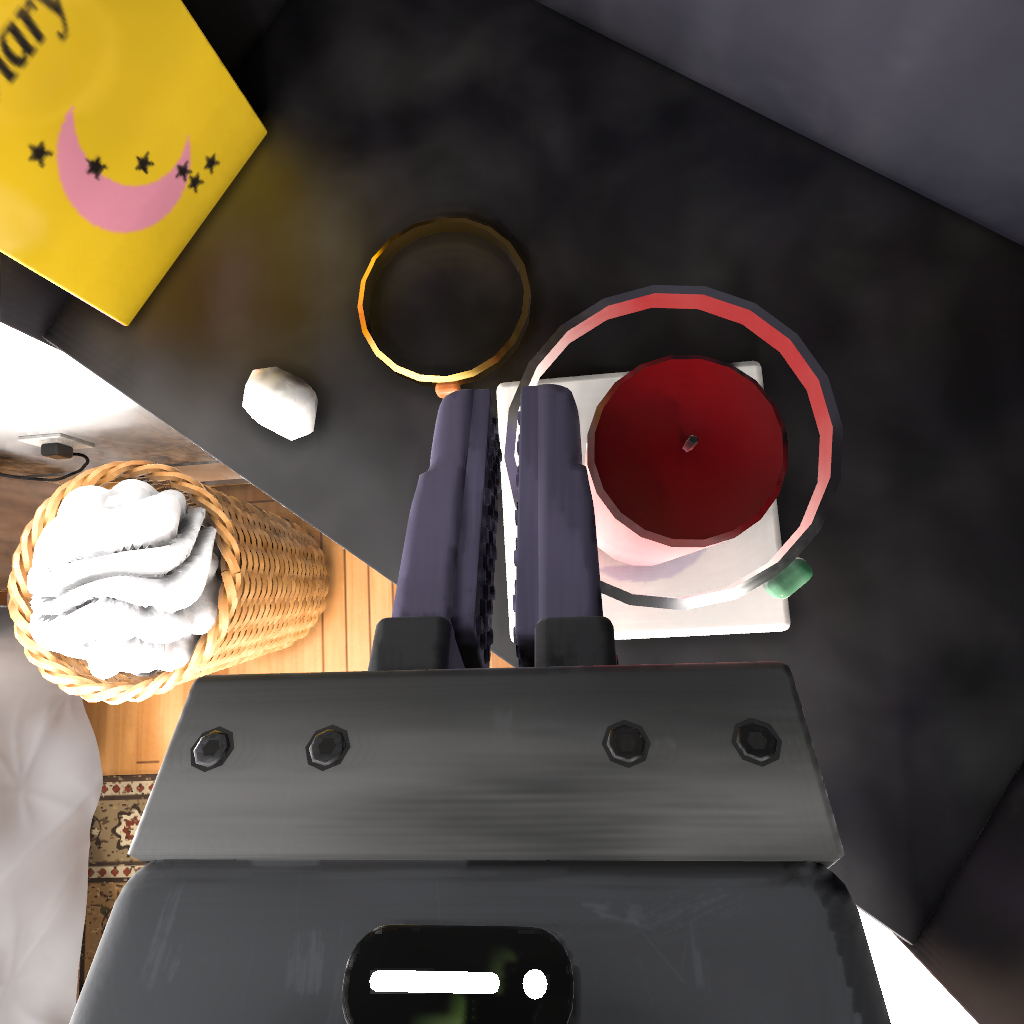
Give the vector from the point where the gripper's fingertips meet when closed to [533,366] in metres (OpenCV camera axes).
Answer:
(0.005, -0.011, 0.001)

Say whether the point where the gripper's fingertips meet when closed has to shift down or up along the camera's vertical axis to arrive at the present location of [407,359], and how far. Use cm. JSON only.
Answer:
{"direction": "up", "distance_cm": 4.0}

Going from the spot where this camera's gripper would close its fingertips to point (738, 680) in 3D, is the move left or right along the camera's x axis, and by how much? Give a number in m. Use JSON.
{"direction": "right", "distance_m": 0.025}

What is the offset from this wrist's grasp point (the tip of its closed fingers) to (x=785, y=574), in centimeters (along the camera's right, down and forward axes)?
(5.2, 3.1, -0.9)

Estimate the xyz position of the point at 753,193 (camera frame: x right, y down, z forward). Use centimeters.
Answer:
(9.1, -12.0, 23.7)

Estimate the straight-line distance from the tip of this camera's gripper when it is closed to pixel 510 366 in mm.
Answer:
115

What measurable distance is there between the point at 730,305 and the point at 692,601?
0.060 m

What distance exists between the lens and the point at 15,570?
1027mm

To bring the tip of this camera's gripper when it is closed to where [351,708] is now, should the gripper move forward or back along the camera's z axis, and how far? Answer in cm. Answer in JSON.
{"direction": "back", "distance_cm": 5.9}

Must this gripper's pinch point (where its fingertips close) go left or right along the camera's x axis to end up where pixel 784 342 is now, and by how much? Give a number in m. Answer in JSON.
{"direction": "right", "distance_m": 0.055}

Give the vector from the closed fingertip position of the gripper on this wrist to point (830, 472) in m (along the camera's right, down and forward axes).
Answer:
(0.061, 0.012, -0.009)

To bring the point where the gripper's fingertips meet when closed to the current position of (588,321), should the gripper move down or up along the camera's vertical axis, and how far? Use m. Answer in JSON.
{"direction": "up", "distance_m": 0.021}

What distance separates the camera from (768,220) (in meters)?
0.235

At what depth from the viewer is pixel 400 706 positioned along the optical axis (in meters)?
0.069

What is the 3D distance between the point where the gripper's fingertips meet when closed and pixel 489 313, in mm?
126

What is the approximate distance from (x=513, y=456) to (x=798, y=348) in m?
0.060

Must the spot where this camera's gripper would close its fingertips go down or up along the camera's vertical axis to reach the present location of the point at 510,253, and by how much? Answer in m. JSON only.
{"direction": "up", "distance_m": 0.078}

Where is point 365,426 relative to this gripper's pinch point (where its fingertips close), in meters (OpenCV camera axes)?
(-0.056, -0.013, 0.111)

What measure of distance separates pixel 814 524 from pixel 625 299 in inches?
2.29

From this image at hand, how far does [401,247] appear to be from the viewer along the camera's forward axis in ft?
0.814
